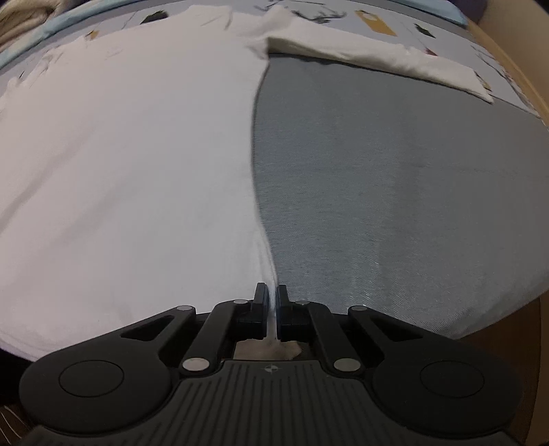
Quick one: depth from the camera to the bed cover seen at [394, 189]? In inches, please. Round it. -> 9
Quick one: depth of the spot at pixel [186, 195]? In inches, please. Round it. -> 8
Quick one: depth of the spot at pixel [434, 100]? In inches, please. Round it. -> 11
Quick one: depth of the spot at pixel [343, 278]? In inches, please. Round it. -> 7
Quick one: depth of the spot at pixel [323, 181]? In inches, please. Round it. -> 8
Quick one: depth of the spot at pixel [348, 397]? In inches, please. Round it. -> 2
